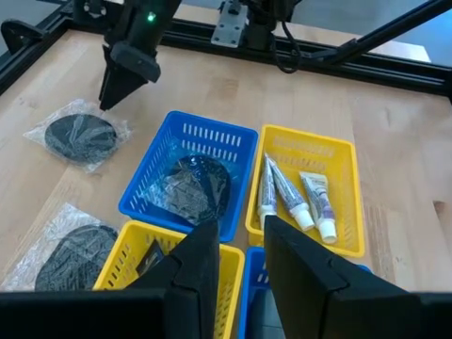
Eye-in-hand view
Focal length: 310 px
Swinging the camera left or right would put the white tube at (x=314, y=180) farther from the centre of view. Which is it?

Left

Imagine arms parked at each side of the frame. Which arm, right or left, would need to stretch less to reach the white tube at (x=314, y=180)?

Right

